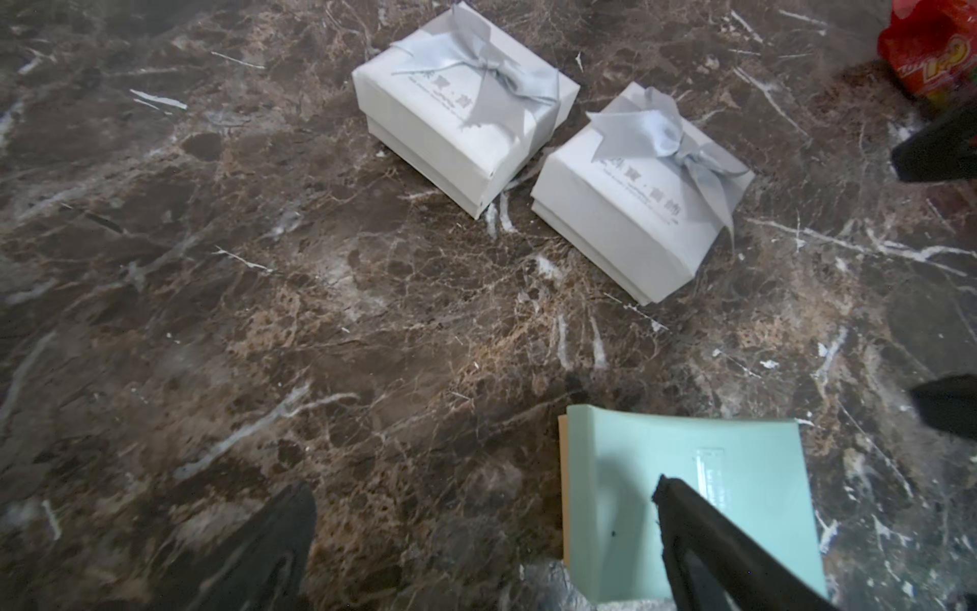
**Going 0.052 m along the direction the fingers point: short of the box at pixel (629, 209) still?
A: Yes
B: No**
A: Yes

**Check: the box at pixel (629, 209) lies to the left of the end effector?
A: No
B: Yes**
A: No

